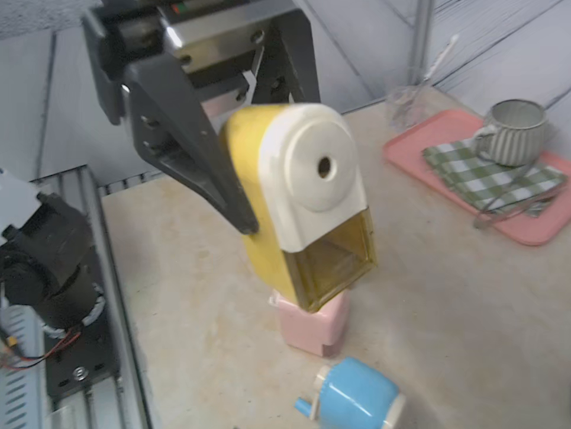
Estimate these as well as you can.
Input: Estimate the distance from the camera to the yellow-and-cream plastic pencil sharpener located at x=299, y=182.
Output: About 152 millimetres
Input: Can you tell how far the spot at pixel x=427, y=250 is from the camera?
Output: About 516 millimetres
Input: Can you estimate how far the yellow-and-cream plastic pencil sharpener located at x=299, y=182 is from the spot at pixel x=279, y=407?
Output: About 316 millimetres
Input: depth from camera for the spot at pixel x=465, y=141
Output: About 649 millimetres
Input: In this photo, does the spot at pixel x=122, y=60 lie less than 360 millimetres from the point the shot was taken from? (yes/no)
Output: Yes
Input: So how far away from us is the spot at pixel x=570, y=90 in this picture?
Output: About 602 millimetres
